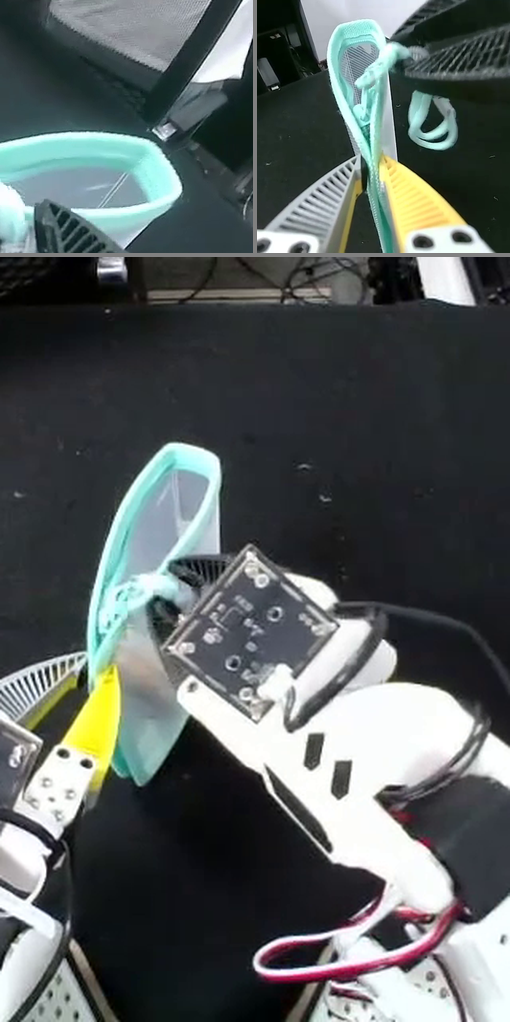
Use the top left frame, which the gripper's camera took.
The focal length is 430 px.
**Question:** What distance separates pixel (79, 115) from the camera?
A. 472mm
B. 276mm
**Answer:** A

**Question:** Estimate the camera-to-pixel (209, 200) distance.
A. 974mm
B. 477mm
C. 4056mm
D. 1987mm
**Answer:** B

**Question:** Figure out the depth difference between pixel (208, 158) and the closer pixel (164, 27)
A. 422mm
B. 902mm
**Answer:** B

